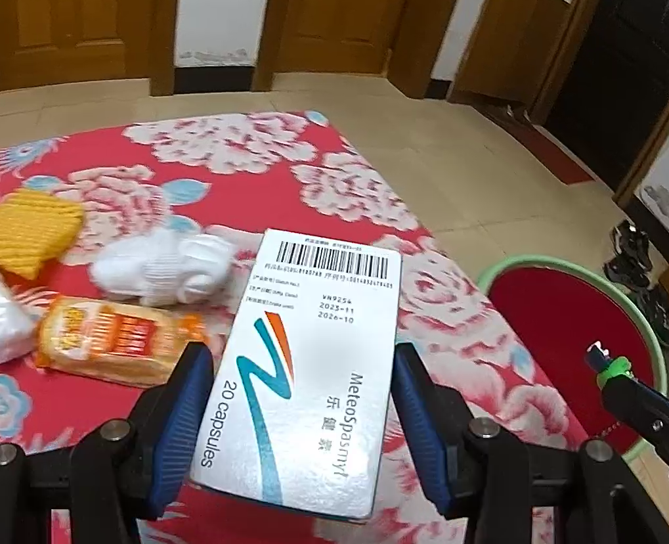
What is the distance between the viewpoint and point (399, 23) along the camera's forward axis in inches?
77.30

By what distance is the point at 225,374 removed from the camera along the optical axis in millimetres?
107

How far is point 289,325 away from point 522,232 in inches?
59.06

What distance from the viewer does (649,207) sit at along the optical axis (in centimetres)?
176.1

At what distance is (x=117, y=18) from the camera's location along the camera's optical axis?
1290 millimetres

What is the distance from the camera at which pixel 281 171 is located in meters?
0.34

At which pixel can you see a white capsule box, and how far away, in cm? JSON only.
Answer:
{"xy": [310, 378], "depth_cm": 10.8}

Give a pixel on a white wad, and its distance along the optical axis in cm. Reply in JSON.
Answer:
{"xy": [166, 267], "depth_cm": 20.0}

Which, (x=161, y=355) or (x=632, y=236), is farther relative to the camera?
(x=632, y=236)

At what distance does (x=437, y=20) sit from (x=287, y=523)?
2.18 m

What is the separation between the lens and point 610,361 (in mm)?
169

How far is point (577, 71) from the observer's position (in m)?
2.10

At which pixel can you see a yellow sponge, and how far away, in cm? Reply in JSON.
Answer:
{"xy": [25, 234], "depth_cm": 19.4}

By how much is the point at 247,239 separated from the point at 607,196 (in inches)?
95.60

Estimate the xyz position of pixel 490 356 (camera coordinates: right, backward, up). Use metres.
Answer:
(0.107, -0.258, -0.058)

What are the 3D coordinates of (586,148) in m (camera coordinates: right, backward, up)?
(1.681, -2.196, 0.778)

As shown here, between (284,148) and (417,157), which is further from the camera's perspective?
(417,157)

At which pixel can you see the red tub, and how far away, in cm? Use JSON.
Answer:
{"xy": [566, 313], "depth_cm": 42.9}

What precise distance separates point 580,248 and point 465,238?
62.1 centimetres

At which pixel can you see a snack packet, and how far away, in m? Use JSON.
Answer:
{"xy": [113, 342], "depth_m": 0.178}

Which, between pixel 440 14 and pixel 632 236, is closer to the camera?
pixel 632 236

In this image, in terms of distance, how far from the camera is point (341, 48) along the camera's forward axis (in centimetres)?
194.0
